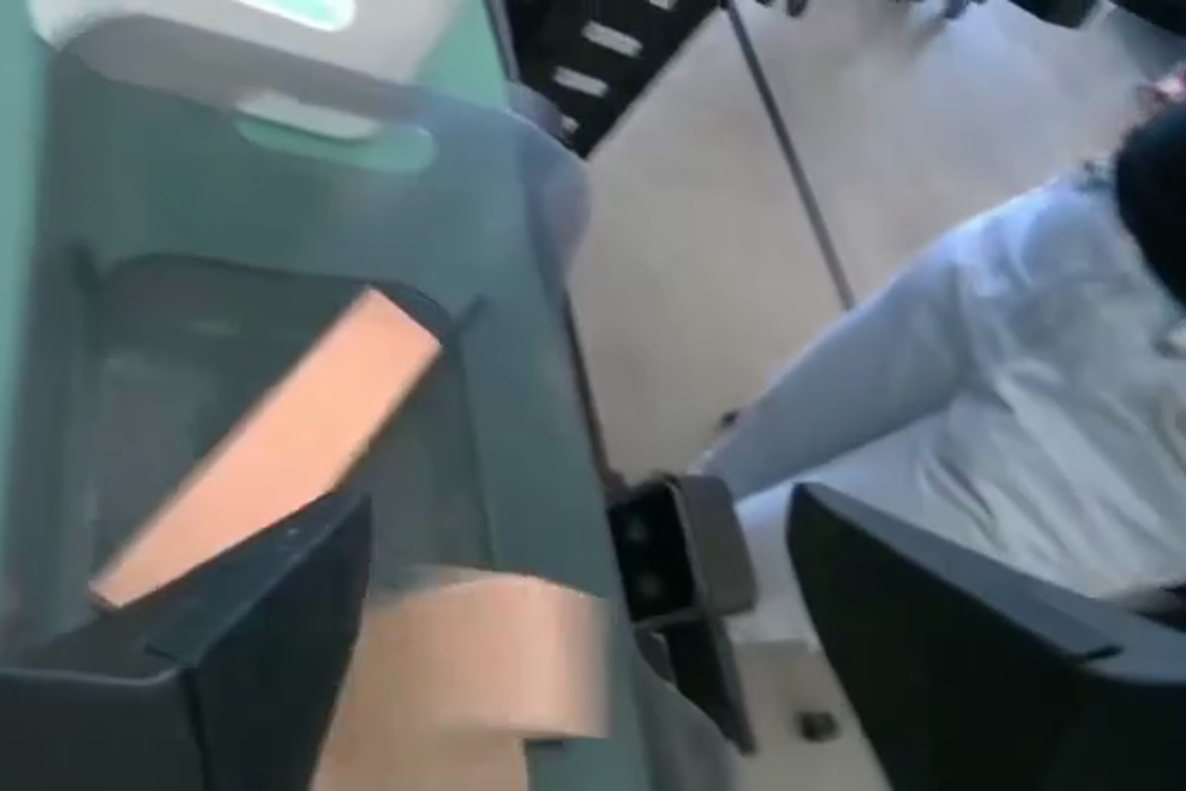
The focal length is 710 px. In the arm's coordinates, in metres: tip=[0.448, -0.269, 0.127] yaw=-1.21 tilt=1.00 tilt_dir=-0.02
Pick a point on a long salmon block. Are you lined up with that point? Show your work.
Long salmon block: at (273, 449)
Going straight down, the gripper lands at: (347, 663)
Offset right in the picture ≈ -0.031 m
Offset up in the picture ≈ 0.053 m
Picture right, in the arm's axes = (cos(yaw), sin(yaw)) = (cos(-1.21), sin(-1.21)) = (0.353, -0.936)
Picture up, in the arm's axes = (-sin(yaw), cos(yaw)) = (0.936, 0.353)
Move = offset right × picture right + offset up × picture up = -0.031 × (0.353, -0.936) + 0.053 × (0.936, 0.353) = (0.039, 0.048) m
Goal = tip + move = (0.448, -0.269) + (0.039, 0.048) = (0.487, -0.221) m
Length of the move = √(0.039² + 0.048²) = 0.062 m
Lined up (within 0.02 m)? 0.062 ≥ 0.02, so no
